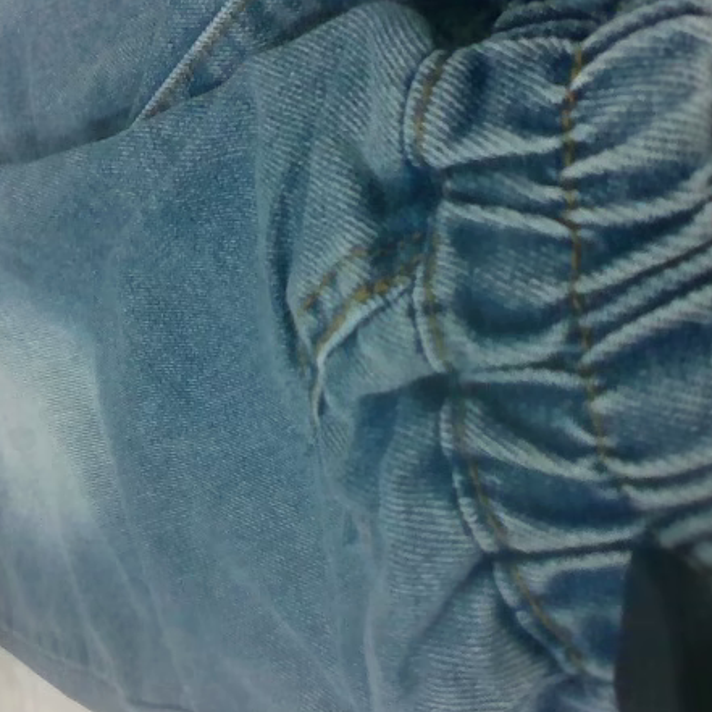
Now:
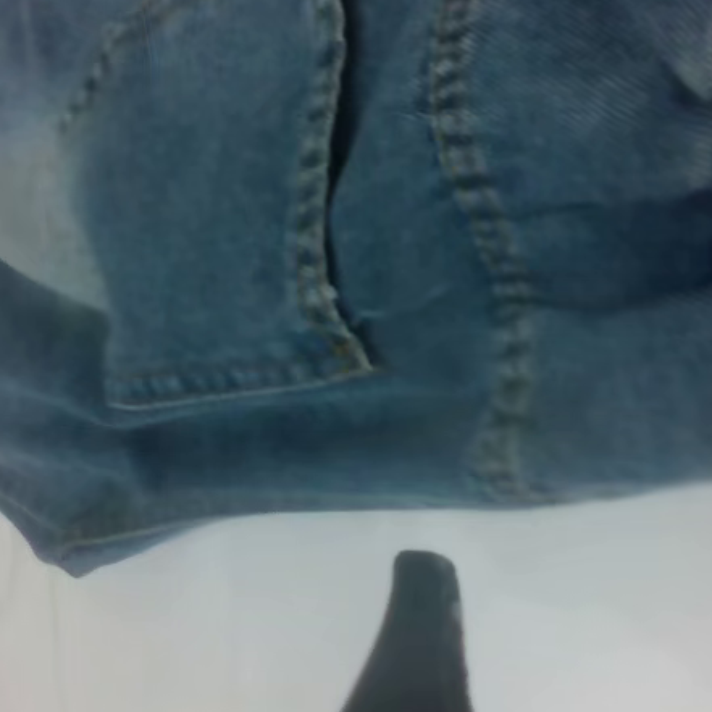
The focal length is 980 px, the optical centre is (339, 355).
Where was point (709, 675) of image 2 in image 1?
out of view
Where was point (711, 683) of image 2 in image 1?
out of view
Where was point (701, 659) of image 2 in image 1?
out of view
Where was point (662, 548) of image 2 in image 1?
out of view
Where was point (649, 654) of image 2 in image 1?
out of view
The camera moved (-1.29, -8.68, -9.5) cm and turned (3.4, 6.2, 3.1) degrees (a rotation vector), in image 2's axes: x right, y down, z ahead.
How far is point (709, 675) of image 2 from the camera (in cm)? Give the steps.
Match in image 1: out of view, so can't triangulate
Estimated depth ~ 21.3 cm
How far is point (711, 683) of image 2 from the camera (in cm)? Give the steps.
Match in image 1: out of view, so can't triangulate
Estimated depth ~ 21.3 cm
